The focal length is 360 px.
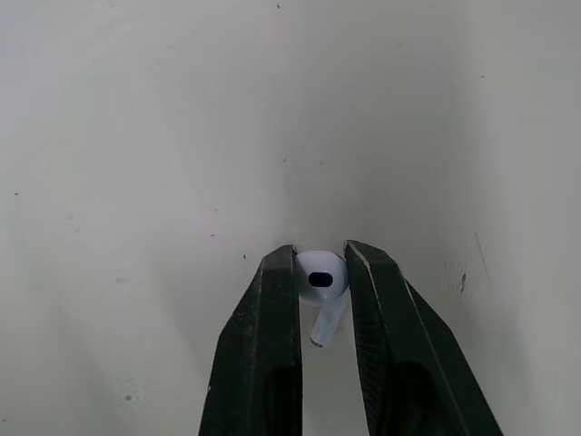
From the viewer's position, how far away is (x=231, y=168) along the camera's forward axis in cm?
10.3

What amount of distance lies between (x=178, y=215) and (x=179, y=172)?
0.013m

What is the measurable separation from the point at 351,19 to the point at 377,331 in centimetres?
8.2

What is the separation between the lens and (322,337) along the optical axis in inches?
4.01

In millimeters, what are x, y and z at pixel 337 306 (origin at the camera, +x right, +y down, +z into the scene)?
(13, 25, 101)

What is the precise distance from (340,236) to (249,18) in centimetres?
6.7

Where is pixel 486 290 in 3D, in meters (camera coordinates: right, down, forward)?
(0.062, 0.023, 0.112)

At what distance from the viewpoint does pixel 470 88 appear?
0.103m

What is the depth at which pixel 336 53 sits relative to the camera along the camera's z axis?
0.099 metres

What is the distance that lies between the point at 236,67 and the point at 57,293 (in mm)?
88

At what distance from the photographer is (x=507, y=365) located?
115 mm

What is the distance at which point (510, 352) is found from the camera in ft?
0.375

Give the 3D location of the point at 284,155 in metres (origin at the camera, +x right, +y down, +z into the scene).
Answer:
(-0.002, -0.018, 0.103)

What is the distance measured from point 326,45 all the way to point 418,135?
0.037m

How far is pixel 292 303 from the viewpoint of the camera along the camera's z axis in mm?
70

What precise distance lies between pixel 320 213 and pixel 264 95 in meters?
0.038

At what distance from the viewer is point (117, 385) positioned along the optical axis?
0.115 metres

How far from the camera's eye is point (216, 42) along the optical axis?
9.7cm

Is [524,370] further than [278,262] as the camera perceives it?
Yes
